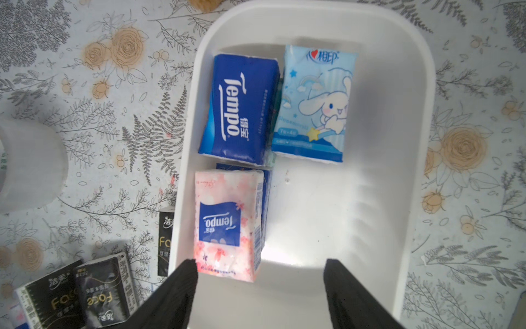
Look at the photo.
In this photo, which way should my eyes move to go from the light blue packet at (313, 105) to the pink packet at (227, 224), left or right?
left

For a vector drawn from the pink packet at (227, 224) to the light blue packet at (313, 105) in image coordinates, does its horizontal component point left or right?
right

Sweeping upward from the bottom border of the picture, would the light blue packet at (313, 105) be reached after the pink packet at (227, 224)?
yes

